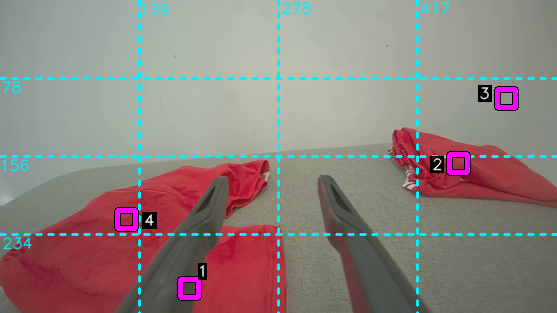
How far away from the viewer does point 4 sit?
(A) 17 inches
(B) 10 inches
B
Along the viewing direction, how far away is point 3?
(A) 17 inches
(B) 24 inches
B
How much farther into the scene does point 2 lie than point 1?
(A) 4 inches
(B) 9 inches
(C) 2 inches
B
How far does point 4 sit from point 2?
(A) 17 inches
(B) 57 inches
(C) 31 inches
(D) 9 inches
A
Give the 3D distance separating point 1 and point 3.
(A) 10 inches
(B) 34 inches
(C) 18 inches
B
